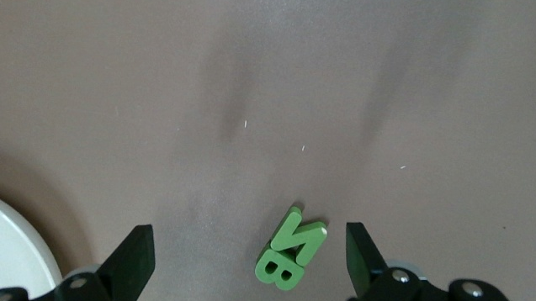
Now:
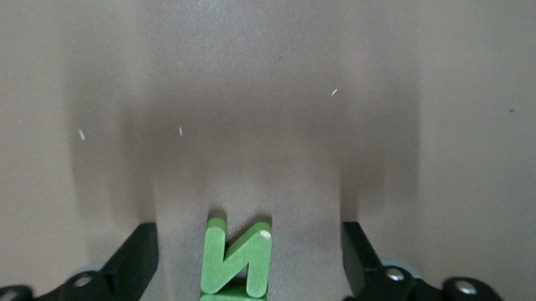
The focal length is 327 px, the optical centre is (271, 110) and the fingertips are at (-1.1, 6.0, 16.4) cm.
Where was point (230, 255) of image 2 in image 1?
[297, 233]
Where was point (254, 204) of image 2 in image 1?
[322, 210]
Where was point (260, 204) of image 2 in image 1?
[326, 211]
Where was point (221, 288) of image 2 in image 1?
[282, 250]
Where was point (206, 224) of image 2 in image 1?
[289, 208]
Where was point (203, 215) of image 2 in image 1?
[290, 202]
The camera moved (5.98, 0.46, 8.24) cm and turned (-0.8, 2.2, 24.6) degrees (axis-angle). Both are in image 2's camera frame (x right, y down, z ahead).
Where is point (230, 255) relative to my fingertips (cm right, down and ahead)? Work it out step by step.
In image 1: (297, 233)
Lens distortion: small
Without the rotation = (297, 233) rotated by (0.8, -2.2, -24.6) degrees = (332, 208)
Shift in x = 332 − 230 = 102 px
Pixels from centre = 332 − 271 = 61 px
Depth = (focal length × move right − pixels from centre × move ahead) / shift = (327 × 5.98 − 61 × 8.24) / 102 = (1955.46 − 502.64) / 102 = 1452.82 / 102 = 14.2 cm
Right of the camera = (x − centre x) × depth / focal length = (230 − 271) × 14.2 / 327 = -1.8 cm
Down from the camera = (y − centre y) × depth / focal length = (255 − 110) × 14.2 / 327 = 6.3 cm
Offset = (right, down, depth) − fingertips = (-1.8, 6.3, 14.2) − (-1.1, 6.0, 16.4) = (-0.7, 0.3, -2.2) cm
Between the fingers? yes
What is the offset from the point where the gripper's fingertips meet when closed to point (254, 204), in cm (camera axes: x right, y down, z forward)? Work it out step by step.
In image 1: (322, 210)
Lens distortion: small
Without the rotation = (322, 210) rotated by (0.8, -2.2, -24.6) degrees = (345, 177)
Shift in x = 345 − 254 = 91 px
Pixels from centre = 345 − 271 = 74 px
Depth = (focal length × move right − pixels from centre × move ahead) / shift = (327 × 5.98 − 74 × 8.24) / 91 = (1955.46 − 609.76) / 91 = 1345.7 / 91 = 14.8 cm
Right of the camera = (x − centre x) × depth / focal length = (254 − 271) × 14.8 / 327 = -0.8 cm
Down from the camera = (y − centre y) × depth / focal length = (204 − 110) × 14.8 / 327 = 4.3 cm
Offset = (right, down, depth) − fingertips = (-0.8, 4.3, 14.8) − (-1.1, 6.0, 16.4) = (0.3, -1.7, -1.6) cm
Between the fingers? no
